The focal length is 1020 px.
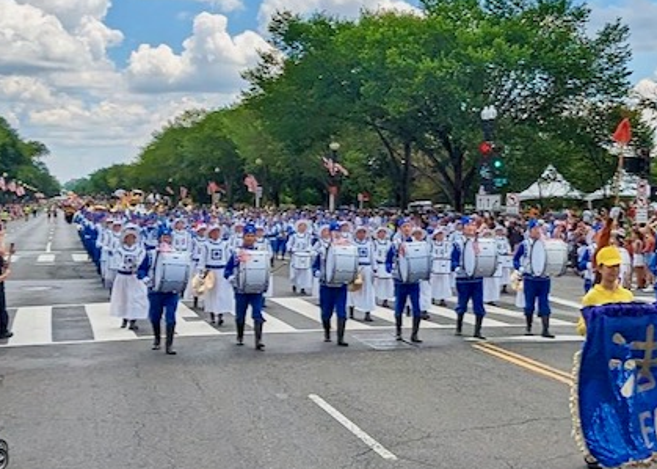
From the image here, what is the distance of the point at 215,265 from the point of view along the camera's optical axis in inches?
655

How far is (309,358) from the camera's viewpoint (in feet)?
43.8

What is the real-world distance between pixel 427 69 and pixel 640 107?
42.0 ft

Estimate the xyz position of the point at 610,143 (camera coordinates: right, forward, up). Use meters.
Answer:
(13.12, 46.54, 4.23)

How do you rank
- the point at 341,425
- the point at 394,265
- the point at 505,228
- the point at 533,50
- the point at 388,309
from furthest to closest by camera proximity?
the point at 533,50
the point at 505,228
the point at 388,309
the point at 394,265
the point at 341,425

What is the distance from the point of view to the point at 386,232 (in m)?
20.8

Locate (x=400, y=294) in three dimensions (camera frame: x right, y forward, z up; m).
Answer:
(1.09, 15.24, -0.89)

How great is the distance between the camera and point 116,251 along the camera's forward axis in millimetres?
18038

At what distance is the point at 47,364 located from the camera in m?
13.1

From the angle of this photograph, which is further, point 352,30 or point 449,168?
point 449,168

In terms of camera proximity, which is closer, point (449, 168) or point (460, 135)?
point (460, 135)

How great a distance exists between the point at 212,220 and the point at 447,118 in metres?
21.1

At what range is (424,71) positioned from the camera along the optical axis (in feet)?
132

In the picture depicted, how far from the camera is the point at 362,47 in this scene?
44877mm

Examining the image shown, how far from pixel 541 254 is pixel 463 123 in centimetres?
2837

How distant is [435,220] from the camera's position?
2888 cm

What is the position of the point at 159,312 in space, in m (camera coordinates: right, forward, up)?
(-2.29, 14.21, -1.06)

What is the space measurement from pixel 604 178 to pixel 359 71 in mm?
20297

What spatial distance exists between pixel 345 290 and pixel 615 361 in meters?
7.40

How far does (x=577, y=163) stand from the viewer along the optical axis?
5911 cm

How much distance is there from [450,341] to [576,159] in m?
38.1

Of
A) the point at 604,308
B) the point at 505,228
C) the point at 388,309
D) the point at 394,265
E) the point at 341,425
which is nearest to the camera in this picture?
the point at 604,308

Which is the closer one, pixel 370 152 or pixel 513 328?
pixel 513 328
